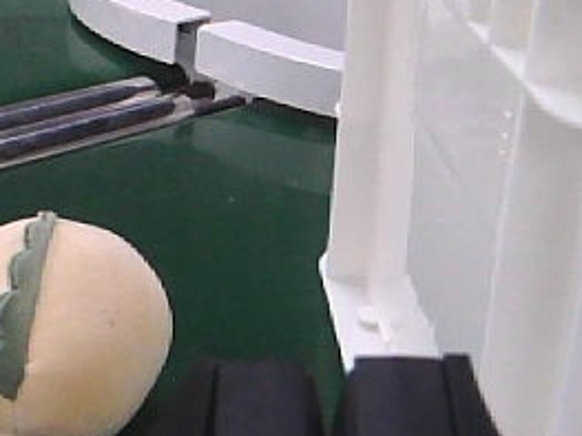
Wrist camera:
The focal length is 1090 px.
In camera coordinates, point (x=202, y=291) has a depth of 49 centimetres.
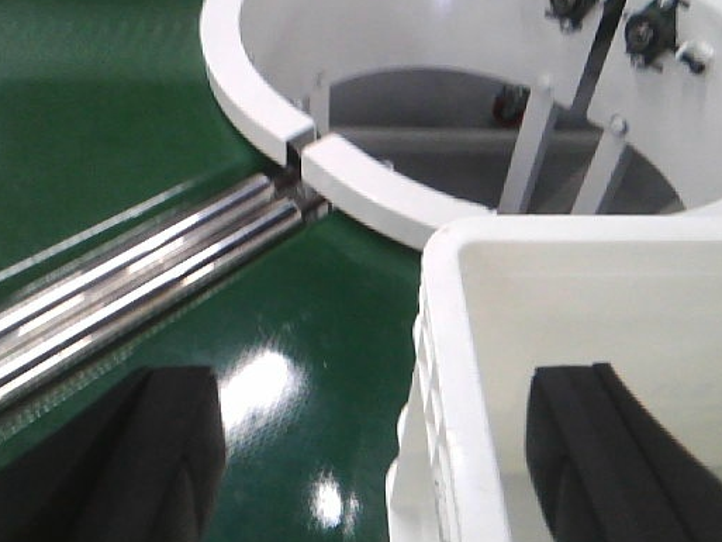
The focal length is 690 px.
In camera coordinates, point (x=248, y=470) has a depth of 45 centimetres.
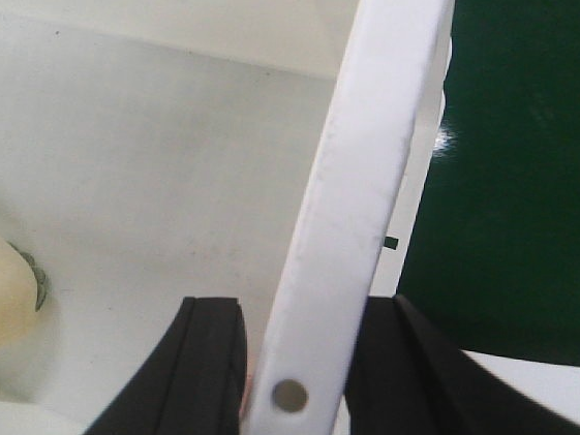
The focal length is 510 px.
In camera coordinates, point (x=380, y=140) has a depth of 9 centimetres.
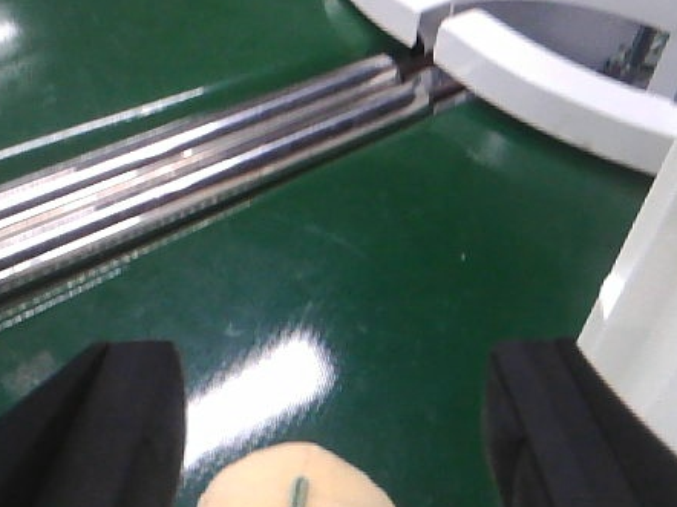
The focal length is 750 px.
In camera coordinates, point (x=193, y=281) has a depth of 41 centimetres.
